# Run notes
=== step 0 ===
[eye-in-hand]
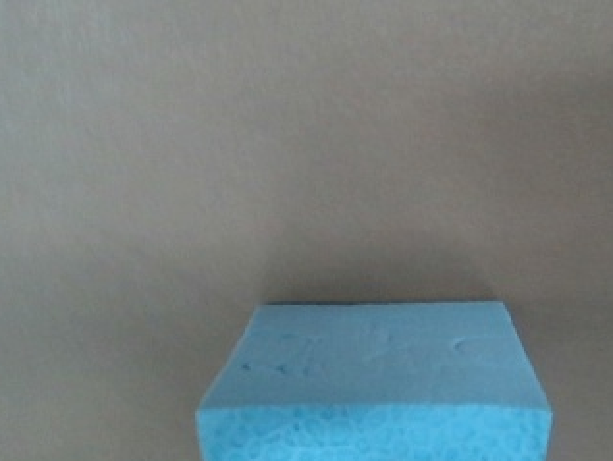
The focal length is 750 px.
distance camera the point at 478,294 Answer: 7.0 in
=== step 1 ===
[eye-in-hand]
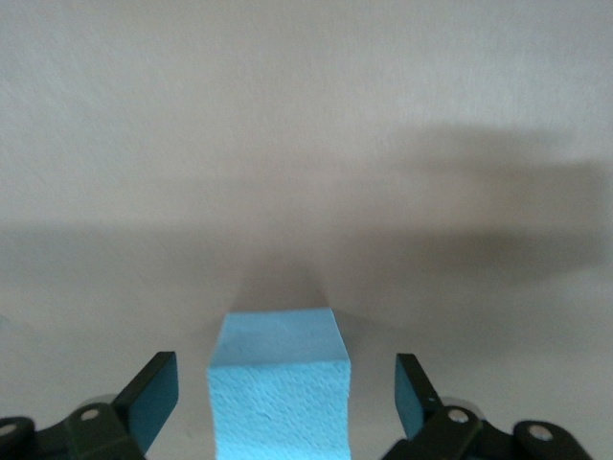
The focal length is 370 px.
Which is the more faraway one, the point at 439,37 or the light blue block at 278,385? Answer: The point at 439,37
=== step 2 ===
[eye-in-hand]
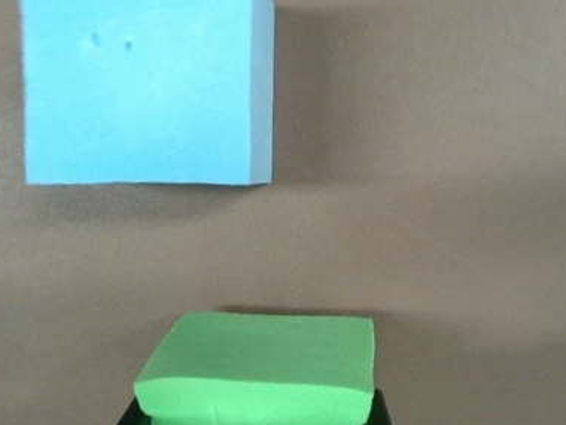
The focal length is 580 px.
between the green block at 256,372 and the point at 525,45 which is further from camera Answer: The point at 525,45
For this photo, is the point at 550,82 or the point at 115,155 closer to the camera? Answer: The point at 115,155
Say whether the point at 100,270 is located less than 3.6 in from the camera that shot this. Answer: No
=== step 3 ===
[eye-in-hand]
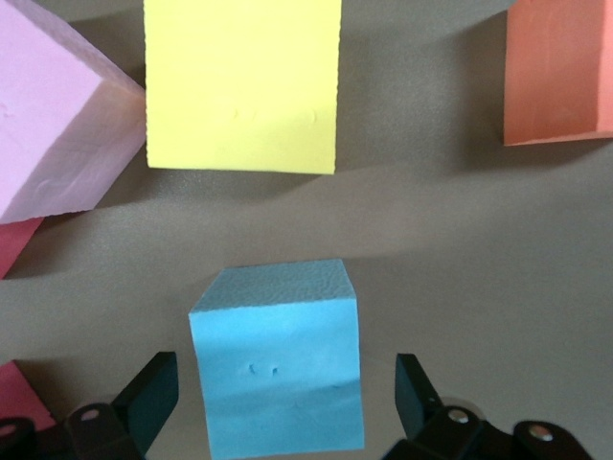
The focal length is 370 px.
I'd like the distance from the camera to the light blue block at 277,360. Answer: 5.2 in
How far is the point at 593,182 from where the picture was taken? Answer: 7.2 in
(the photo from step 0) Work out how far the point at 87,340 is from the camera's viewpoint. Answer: 7.5 in
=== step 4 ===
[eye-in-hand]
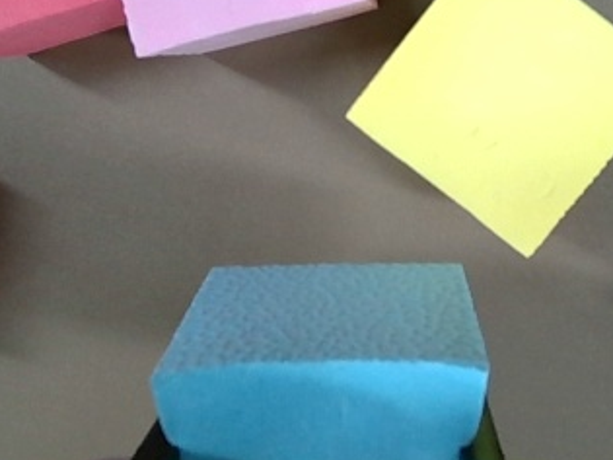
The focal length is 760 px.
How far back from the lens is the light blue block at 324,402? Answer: 5.1 in
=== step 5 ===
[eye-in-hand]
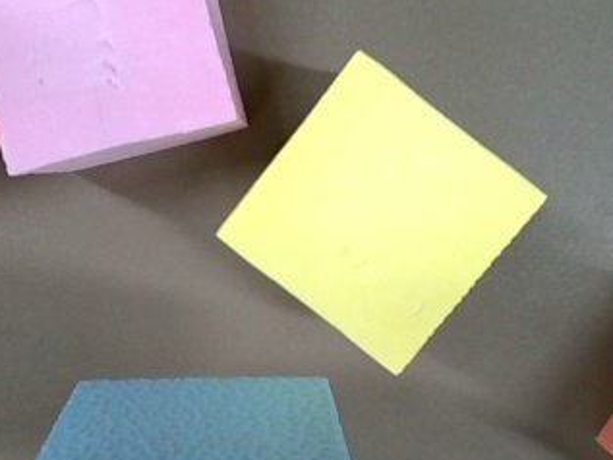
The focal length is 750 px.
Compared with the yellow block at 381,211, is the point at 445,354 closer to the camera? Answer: No
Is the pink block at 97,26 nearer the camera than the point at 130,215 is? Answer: Yes
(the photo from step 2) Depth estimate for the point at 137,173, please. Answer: 5.8 in
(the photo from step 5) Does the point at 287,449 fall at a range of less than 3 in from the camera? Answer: No
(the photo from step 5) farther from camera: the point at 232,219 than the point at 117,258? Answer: No
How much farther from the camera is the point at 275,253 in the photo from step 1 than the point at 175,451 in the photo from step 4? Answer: 2.6 in
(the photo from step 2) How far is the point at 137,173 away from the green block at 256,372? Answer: 2.3 in
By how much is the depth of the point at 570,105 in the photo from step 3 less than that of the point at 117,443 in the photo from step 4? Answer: 6.6 in
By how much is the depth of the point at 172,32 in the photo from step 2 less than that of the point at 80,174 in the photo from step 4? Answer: 5.1 in
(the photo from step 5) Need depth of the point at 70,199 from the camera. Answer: 10.0 in
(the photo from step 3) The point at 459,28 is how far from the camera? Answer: 6.7 in
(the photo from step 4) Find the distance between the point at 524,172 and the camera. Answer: 7.5 in
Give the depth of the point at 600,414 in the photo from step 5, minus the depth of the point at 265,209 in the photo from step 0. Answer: 3.4 in
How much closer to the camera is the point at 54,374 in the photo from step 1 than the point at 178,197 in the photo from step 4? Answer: 2.6 in
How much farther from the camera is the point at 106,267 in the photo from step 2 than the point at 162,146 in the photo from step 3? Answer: 3.6 in
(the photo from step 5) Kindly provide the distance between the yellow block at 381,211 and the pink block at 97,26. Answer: 3.4 in
